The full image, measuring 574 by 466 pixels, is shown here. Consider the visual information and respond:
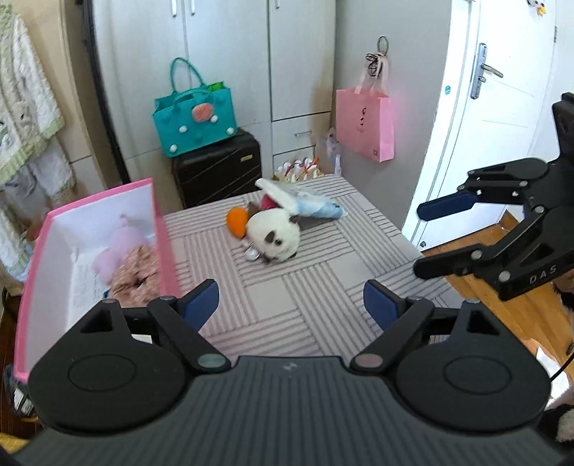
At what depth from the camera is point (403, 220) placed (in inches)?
41.68

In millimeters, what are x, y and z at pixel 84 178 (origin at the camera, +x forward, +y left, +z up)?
(1010, 991, 210)

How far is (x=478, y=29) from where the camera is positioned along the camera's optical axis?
0.54 meters

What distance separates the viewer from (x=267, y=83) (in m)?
1.08

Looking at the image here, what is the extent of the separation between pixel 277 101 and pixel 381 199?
2.165 ft

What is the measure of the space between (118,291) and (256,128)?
1.05 m

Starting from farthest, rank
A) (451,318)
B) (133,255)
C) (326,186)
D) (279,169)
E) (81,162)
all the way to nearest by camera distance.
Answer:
(279,169), (81,162), (326,186), (133,255), (451,318)

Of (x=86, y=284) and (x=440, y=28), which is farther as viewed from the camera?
(x=440, y=28)

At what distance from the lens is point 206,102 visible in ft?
2.79

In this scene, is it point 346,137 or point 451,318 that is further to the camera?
point 346,137

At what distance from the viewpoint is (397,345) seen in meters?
0.07

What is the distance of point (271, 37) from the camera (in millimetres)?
951

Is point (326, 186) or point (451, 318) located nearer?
point (451, 318)

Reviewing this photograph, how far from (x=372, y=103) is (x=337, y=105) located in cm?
22.2

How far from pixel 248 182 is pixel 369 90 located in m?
0.63

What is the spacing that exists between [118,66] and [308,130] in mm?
972

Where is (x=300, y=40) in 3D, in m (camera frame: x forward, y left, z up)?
(1.011, -0.053, 0.816)

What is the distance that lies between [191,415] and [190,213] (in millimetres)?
478

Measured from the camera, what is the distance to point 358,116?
1.04m

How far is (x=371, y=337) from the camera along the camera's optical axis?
0.30 metres

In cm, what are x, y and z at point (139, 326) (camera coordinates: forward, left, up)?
(8.1, 5.4, -3.8)

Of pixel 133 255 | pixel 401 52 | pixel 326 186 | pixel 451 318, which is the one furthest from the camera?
pixel 401 52

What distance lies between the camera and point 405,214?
1.04m
